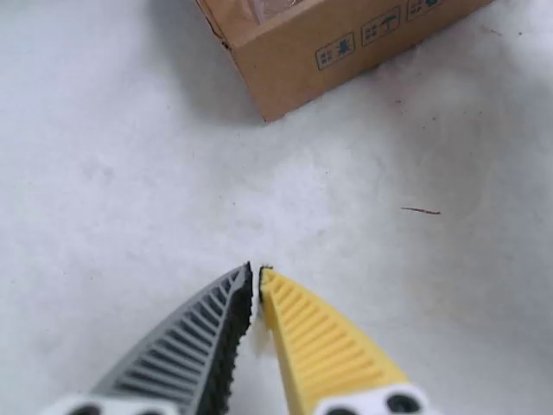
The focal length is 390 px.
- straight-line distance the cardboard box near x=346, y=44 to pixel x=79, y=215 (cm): 15.6
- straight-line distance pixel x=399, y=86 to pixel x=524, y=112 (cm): 5.2
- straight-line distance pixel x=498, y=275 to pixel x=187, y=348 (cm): 11.2
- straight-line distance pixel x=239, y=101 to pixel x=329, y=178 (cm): 6.6
